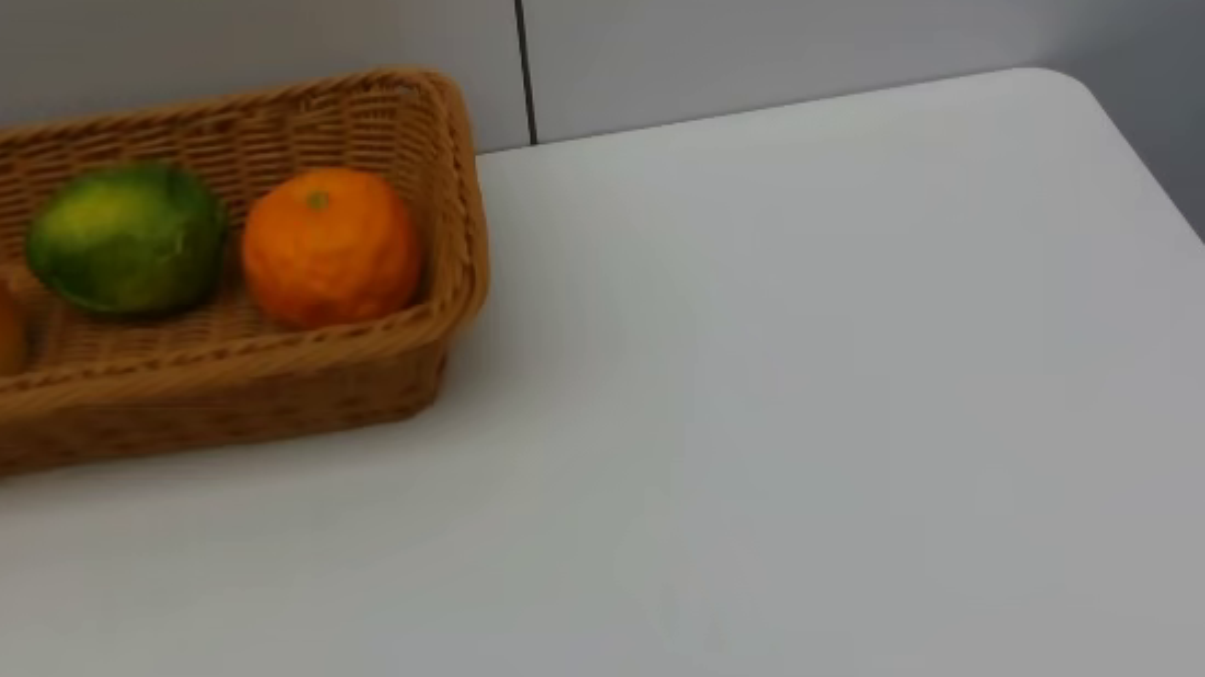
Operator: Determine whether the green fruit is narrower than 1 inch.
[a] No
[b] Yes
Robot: a
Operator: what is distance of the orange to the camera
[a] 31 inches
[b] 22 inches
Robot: b
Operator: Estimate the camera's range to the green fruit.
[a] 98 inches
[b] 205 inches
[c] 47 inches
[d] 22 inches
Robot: d
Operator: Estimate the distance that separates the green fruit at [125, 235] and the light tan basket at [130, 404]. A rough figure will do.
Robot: 4 inches
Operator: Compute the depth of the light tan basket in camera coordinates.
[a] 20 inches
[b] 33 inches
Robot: a
